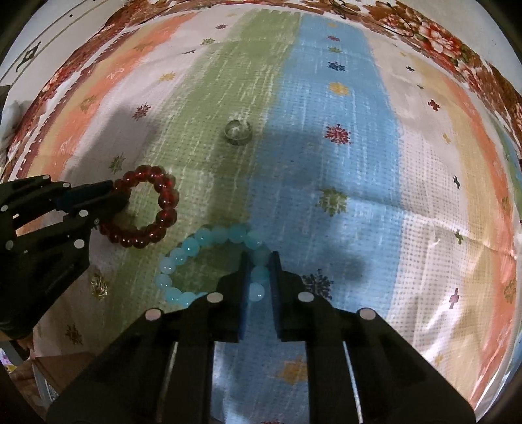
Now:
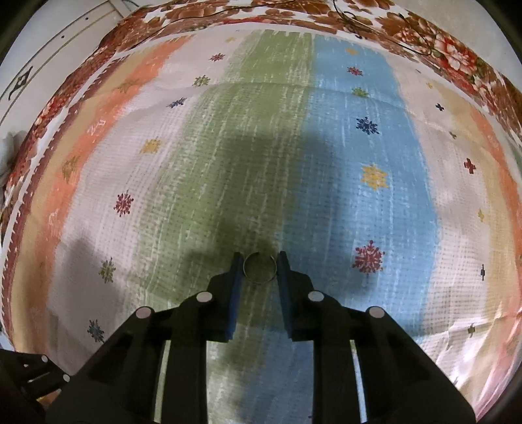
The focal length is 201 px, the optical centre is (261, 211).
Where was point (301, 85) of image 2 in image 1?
[287, 43]
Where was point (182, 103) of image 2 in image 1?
[193, 51]
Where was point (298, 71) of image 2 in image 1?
[285, 35]
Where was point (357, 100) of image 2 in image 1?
[330, 52]
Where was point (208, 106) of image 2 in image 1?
[214, 53]
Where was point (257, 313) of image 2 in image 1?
[245, 165]
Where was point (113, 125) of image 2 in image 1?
[131, 70]
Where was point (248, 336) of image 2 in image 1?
[235, 185]
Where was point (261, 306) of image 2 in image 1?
[248, 159]
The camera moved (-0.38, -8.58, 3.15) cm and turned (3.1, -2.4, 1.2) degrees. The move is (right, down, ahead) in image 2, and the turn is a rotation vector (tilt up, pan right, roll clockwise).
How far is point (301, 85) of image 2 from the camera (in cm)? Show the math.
Same point in image 1: (287, 43)
Lens distortion: too large to triangulate
Depth ≈ 17.7 cm
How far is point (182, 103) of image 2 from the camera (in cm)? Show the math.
Same point in image 1: (193, 51)
Lens distortion: too large to triangulate
Depth ≈ 17.8 cm
